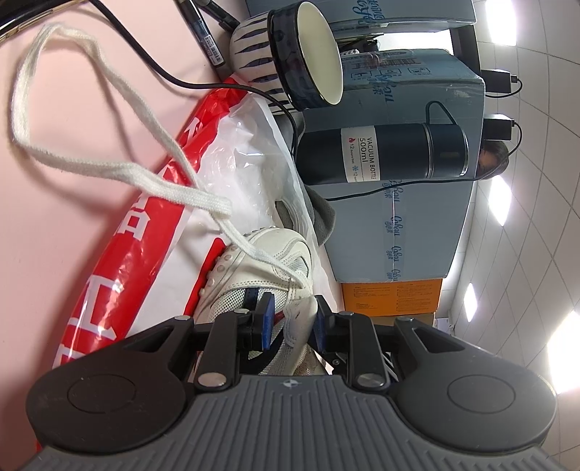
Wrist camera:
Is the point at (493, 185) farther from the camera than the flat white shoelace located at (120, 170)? yes
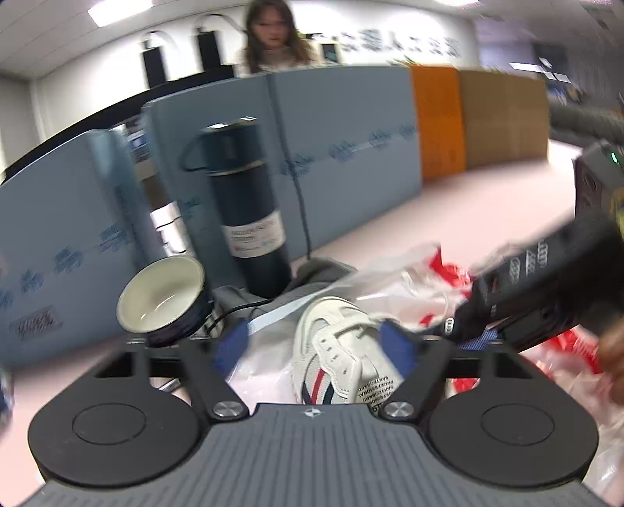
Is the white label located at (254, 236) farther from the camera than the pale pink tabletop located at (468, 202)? no
